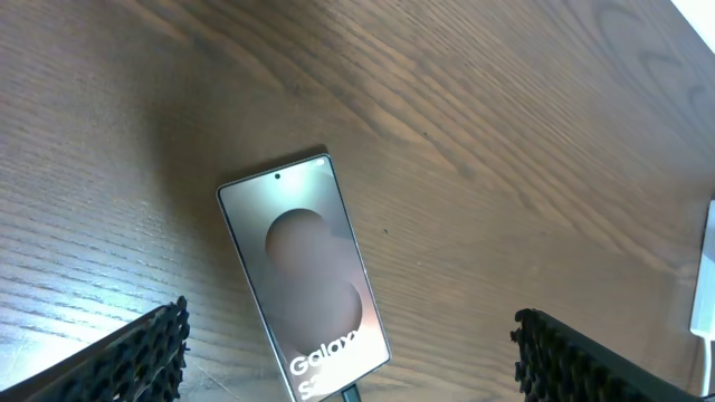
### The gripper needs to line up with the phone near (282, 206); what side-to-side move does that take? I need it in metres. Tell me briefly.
0.05 meters left to line up with the phone near (282, 206).

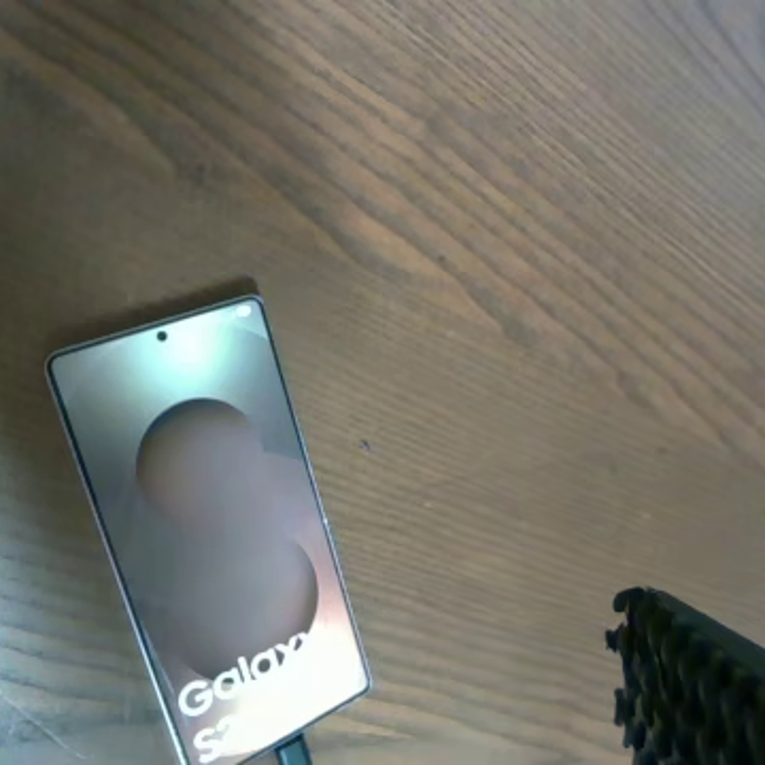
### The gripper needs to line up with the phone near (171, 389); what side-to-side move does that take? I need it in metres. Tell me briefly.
0.05 meters left to line up with the phone near (171, 389).

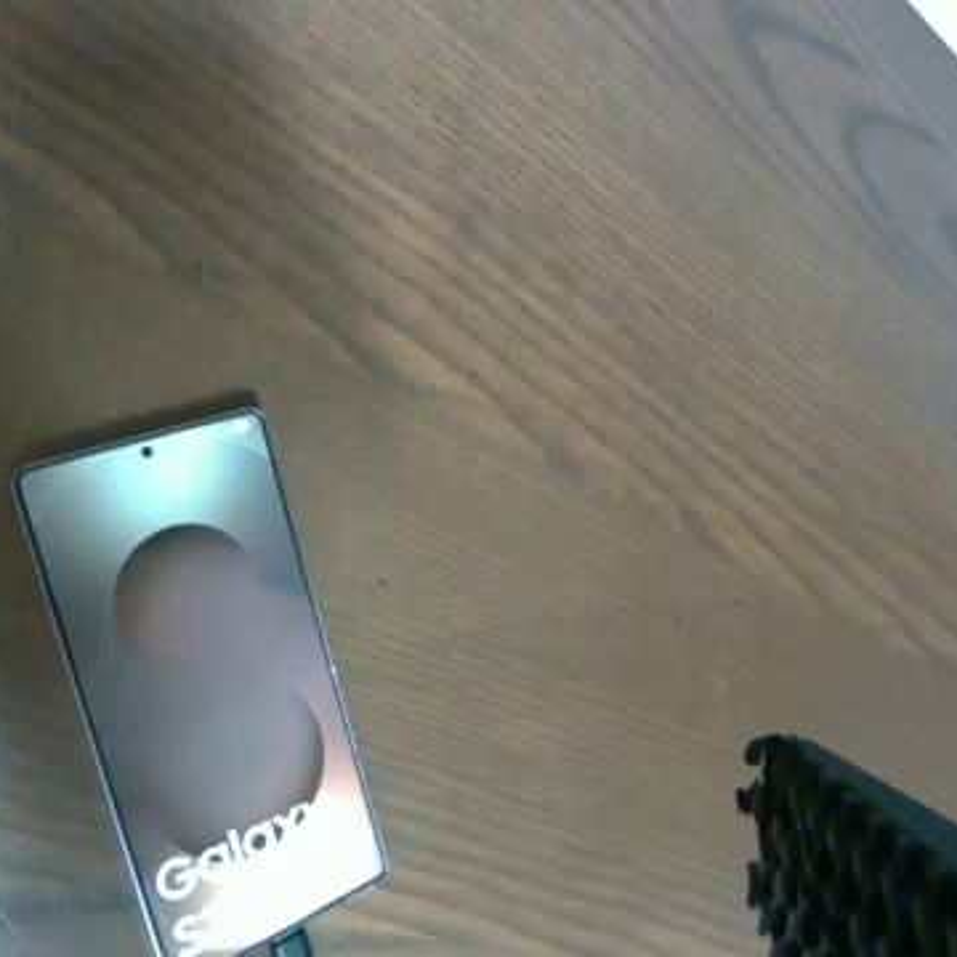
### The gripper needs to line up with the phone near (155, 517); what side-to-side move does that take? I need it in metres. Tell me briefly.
0.07 meters left to line up with the phone near (155, 517).

